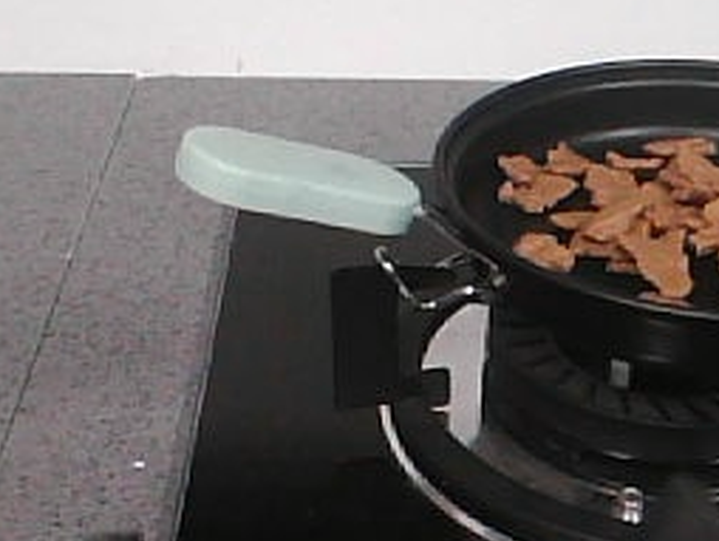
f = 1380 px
The pale-green handle sits thirty-four centimetres from the camera.
The real-world length of the pale-green handle comes to approximately six centimetres.
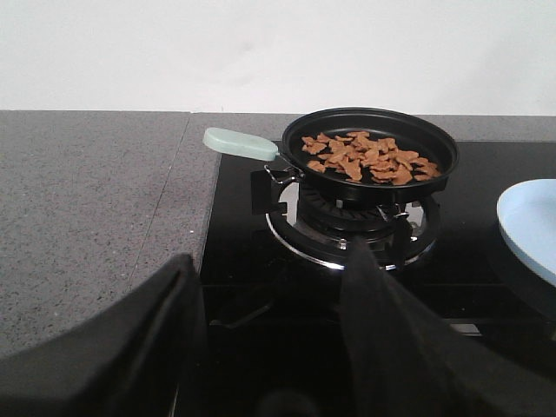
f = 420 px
The pale-green handle sits thirty-four centimetres from the camera.
